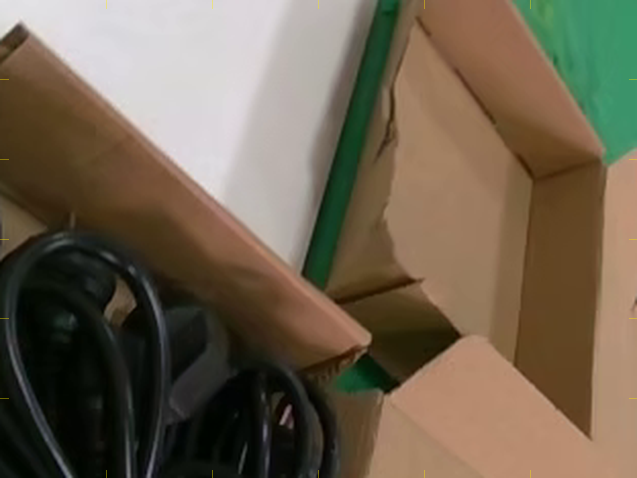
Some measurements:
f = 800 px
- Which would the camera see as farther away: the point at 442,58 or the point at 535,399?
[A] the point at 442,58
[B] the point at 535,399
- [A] the point at 442,58
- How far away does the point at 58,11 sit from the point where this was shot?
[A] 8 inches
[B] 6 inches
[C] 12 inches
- [C] 12 inches
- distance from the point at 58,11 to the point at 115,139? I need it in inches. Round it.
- 4 inches
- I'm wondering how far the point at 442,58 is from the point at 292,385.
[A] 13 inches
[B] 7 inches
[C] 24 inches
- [A] 13 inches
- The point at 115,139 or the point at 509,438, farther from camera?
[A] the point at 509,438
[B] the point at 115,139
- [A] the point at 509,438
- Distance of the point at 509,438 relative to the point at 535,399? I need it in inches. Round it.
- 1 inch
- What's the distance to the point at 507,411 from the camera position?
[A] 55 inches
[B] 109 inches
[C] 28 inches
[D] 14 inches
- [D] 14 inches
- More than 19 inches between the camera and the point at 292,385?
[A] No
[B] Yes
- [A] No
